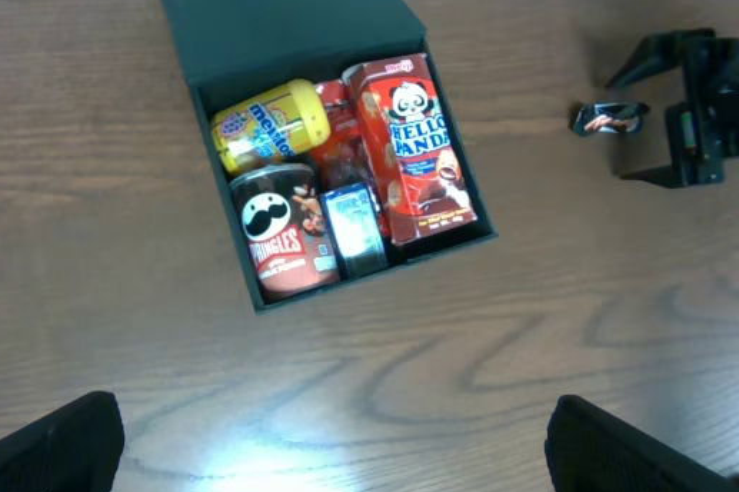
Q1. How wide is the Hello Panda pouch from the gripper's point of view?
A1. 65 millimeters

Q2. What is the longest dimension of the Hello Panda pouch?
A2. 139 millimeters

